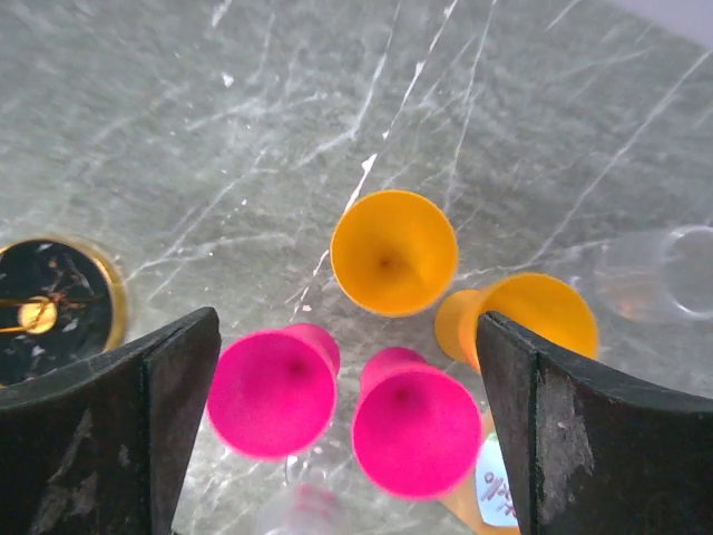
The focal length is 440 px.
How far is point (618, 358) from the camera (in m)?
0.445
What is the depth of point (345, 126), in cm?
46.5
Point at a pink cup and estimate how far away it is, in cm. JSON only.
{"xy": [417, 428], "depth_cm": 35.3}
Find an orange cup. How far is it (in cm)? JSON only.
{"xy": [382, 242], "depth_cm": 34.0}
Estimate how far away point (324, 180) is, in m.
0.460
